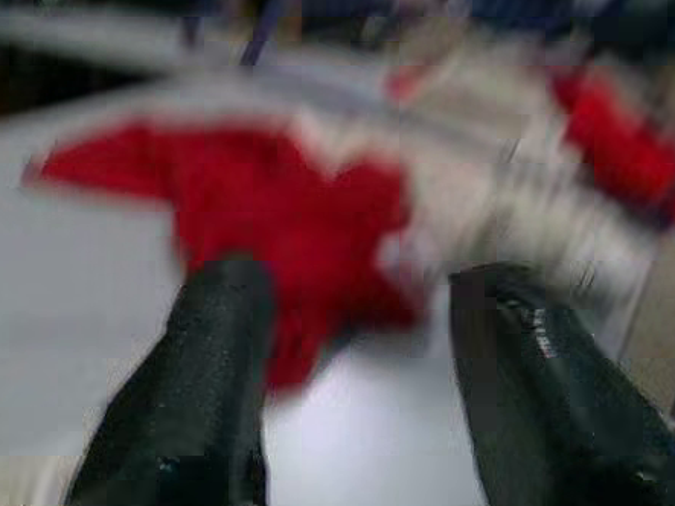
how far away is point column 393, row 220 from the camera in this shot Estimated at 452 mm.
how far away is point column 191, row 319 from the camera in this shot Estimated at 75 mm.
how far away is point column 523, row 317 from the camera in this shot Estimated at 77 mm.
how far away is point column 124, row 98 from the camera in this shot Estimated at 748 mm.
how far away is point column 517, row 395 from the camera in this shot Estimated at 72 mm.
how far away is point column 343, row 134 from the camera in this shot Estimated at 602 mm.
